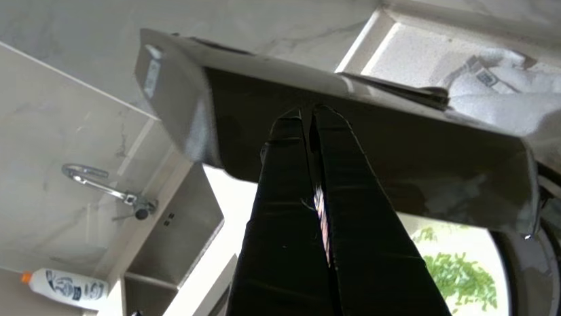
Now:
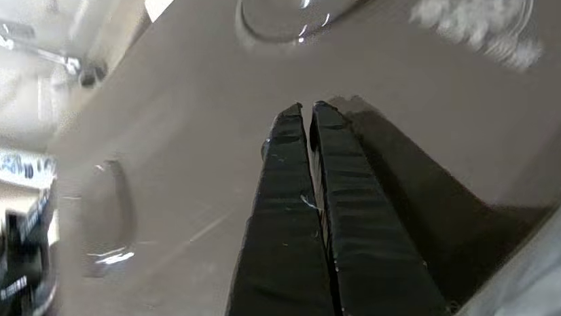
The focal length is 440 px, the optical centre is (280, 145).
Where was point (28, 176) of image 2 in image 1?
[76, 298]
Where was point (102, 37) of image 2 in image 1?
[156, 178]
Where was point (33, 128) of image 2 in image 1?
[85, 253]
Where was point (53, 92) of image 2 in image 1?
[109, 221]
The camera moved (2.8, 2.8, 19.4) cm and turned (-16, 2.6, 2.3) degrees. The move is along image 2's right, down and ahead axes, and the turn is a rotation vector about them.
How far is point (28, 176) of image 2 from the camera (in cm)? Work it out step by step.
In image 1: (76, 298)
Lens distortion: small
Corrected for the turn = (76, 298) rotated by (16, -2.6, -2.3) degrees = (67, 179)
Disparity in x = 67 - 28 = 39 px
Pixels from centre = 67 - 280 = -213 px
Depth = (focal length * move right - pixels from centre * move ahead) / disparity = (440 * 2.8 - (-213) * 19.4) / 39 = (1232 - (-4132.2)) / 39 = 5364.2 / 39 = 137.5 cm
